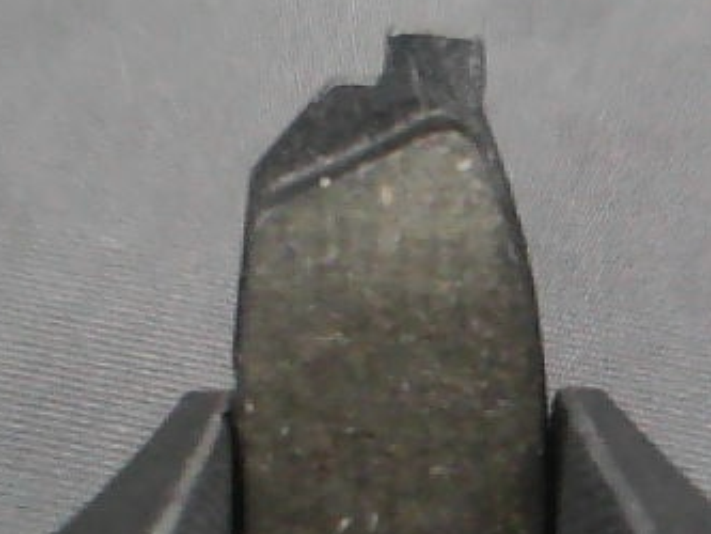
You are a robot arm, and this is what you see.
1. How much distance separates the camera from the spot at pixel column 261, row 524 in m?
0.116 m.
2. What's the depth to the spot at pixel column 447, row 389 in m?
0.115 m.
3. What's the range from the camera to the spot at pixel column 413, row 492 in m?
0.116 m.
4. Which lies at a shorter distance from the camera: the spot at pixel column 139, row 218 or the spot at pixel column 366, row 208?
The spot at pixel column 366, row 208.
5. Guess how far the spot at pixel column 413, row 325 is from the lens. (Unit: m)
0.115 m.
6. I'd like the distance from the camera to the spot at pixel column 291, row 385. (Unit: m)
0.115 m.
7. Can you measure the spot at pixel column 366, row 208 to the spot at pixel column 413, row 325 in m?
0.014 m.
